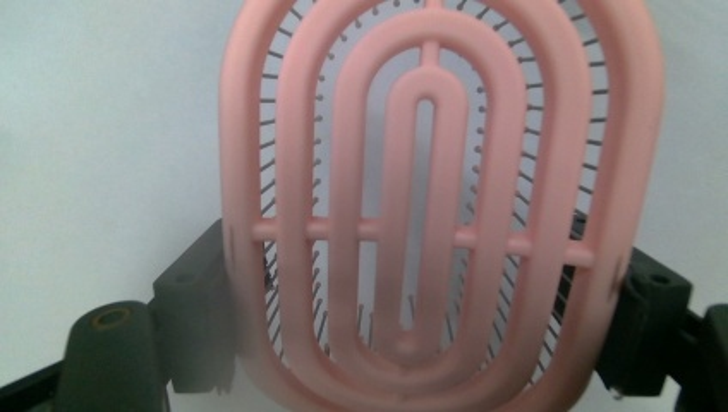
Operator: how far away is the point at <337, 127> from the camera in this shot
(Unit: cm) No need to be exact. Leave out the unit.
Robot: 6
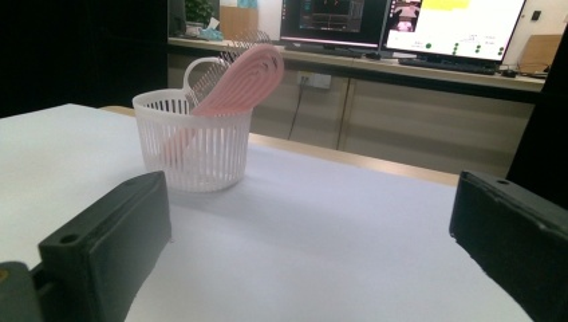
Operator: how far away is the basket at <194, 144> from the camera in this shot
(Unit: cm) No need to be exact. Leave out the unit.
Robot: 30
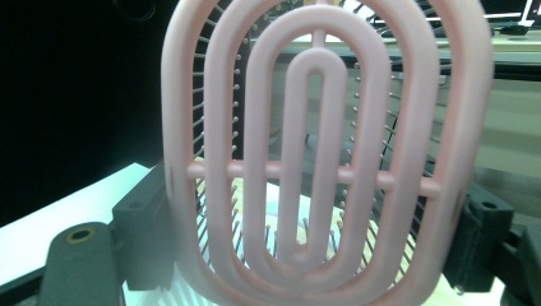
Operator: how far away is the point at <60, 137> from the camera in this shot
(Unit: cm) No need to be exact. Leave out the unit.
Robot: 111
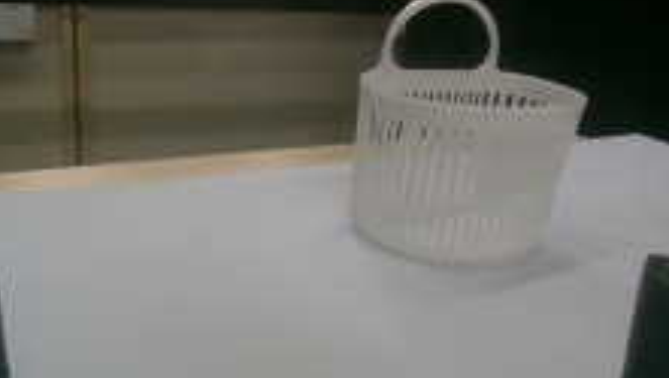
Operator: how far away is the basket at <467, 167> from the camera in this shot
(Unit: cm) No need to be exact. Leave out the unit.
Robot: 37
